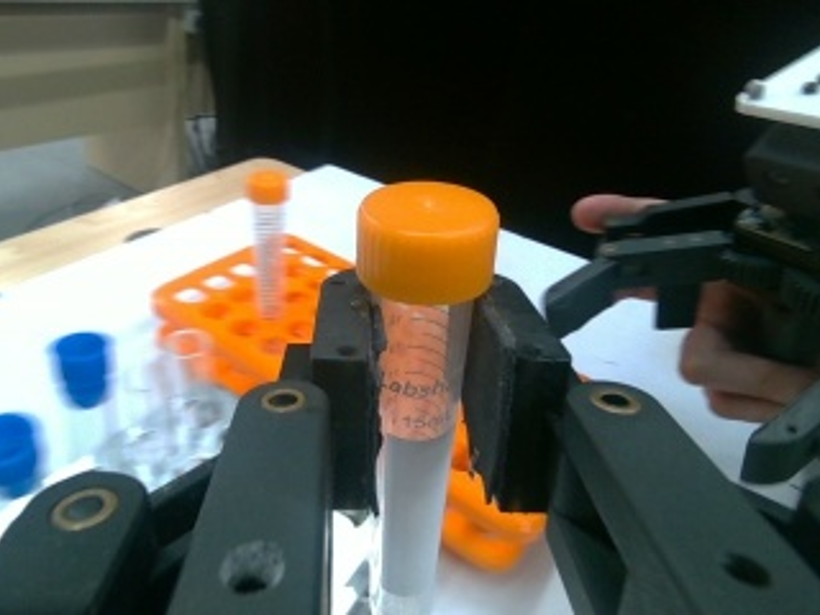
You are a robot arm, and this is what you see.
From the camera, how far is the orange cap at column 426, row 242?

Roughly 8.0 centimetres.

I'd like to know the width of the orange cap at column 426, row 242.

Roughly 2.1 centimetres.

